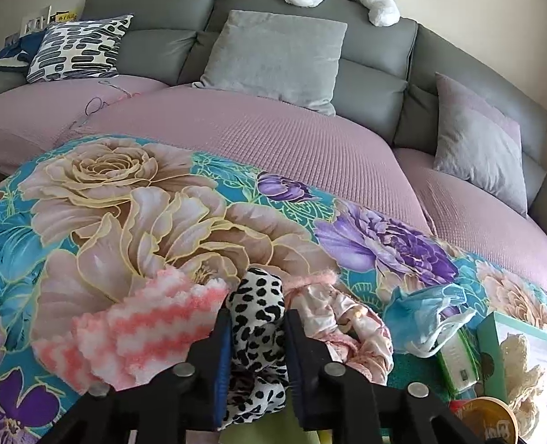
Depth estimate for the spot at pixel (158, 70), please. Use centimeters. Approximately 87.1 cm
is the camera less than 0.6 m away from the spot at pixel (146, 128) Yes
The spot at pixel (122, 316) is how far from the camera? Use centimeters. Approximately 12.5 cm
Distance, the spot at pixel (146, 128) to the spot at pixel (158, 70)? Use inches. Approximately 25.1 in
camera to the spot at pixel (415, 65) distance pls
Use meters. Approximately 0.824 m
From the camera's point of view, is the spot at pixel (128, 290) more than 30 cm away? No
